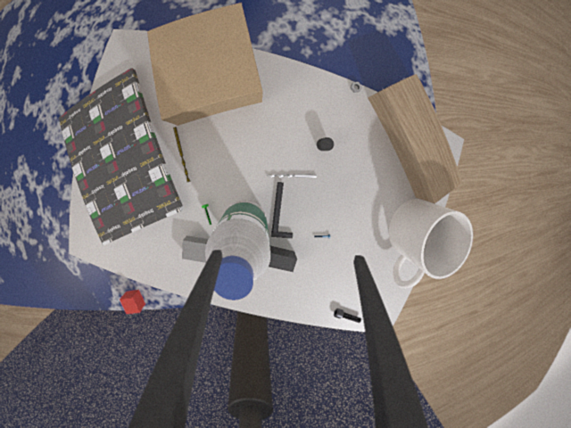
Measured in 3D, the distance from the bottle at pixel x=240, y=247 to the hex key at pixel x=277, y=214 is 13.5 cm.
Measured in 3D, the distance from the cap at pixel x=325, y=144 to the bolt at pixel x=207, y=213 is 16.9 cm.
Measured in 3D, the distance from point x=358, y=15 to the block at pixel x=282, y=259 is 35.6 cm.
Measured in 3D, the distance from point x=429, y=315 to point x=224, y=166 is 158.1 cm.
Measured in 3D, the distance from point x=383, y=131 to point x=167, y=234 is 32.5 cm.
Measured in 3D, the distance from point x=435, y=395 to point x=43, y=339 is 279.8 cm.
Of the block at pixel x=282, y=259 and point x=435, y=395, the more remote from the camera is point x=435, y=395.
The hex key at pixel x=277, y=214 sits 32.4 cm from the camera.
